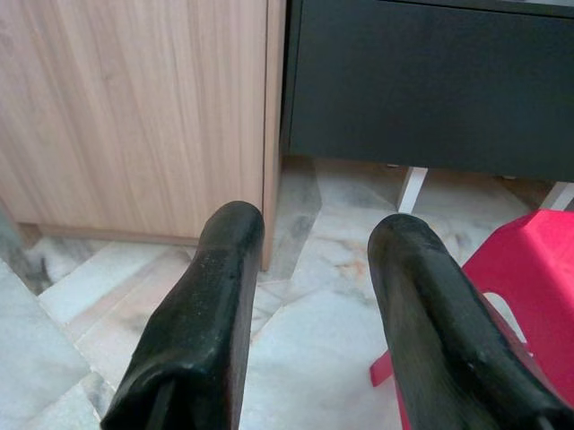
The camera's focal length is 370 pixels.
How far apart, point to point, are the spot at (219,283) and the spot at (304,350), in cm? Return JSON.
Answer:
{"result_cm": 70.0}
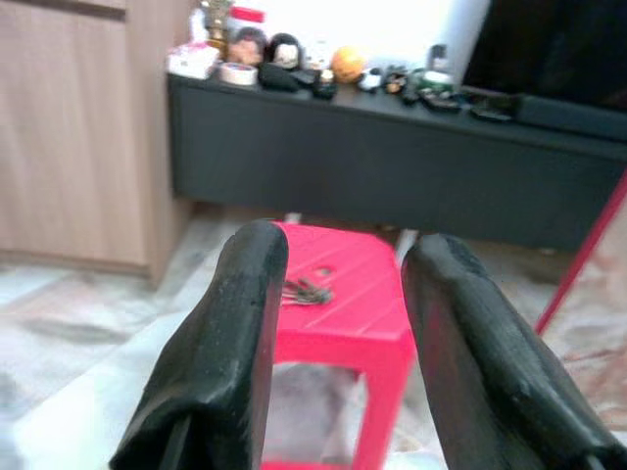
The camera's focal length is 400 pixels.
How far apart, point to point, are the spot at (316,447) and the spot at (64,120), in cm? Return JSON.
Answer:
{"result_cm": 88.7}
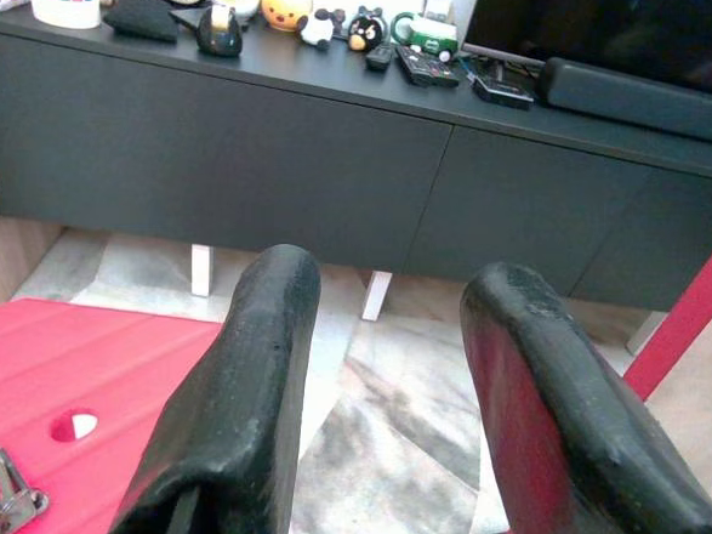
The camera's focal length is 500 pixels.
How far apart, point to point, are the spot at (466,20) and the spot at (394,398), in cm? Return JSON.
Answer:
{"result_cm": 84.1}
